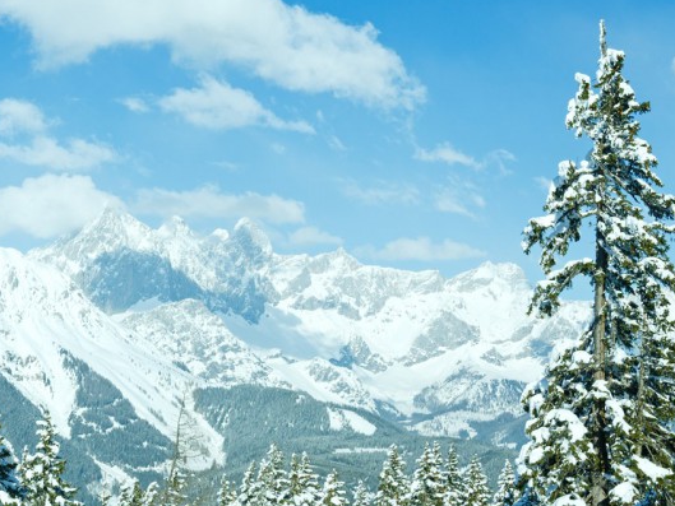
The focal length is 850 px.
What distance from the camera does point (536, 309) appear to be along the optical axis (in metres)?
20.8

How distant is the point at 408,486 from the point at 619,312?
107ft

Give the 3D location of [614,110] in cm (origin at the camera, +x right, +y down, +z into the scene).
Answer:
(589, -308, 2014)

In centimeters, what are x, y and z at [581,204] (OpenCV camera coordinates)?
(516, -101, 1984)

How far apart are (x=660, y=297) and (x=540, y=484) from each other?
15.8ft

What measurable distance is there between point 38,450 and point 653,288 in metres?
31.3

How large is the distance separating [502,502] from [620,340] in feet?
90.7

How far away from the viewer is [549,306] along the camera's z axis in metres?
20.8

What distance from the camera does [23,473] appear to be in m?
39.3

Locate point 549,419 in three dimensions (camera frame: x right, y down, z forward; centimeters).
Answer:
(449, 369, 1954)

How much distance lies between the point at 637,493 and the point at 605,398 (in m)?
2.20

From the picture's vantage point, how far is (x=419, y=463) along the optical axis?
5033 cm

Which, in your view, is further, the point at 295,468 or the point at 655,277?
the point at 295,468

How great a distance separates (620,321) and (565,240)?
210 cm

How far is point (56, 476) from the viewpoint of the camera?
134 ft

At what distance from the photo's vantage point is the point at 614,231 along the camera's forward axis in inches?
764

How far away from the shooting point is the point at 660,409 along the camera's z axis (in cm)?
2225

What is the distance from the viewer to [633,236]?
762 inches

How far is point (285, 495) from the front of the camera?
154 feet
